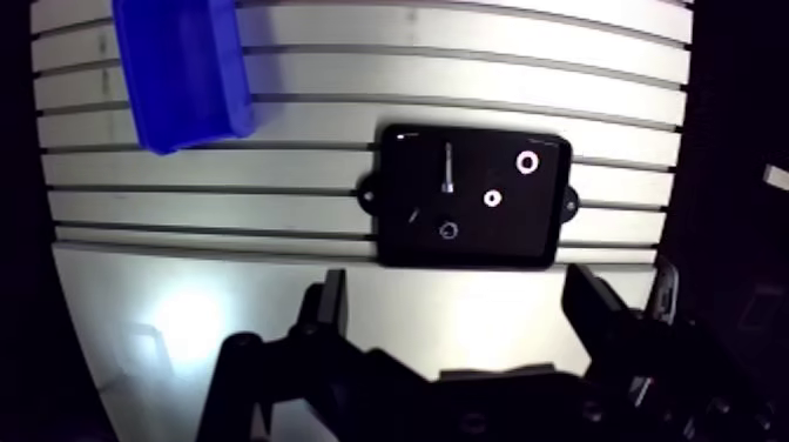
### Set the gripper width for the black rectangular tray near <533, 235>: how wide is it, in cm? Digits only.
15.4

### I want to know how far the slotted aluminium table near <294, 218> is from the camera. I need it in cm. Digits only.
48.8

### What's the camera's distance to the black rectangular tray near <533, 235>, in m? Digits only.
0.483

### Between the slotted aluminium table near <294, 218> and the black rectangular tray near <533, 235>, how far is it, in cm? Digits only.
26.6

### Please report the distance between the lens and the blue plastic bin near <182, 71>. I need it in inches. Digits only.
16.8

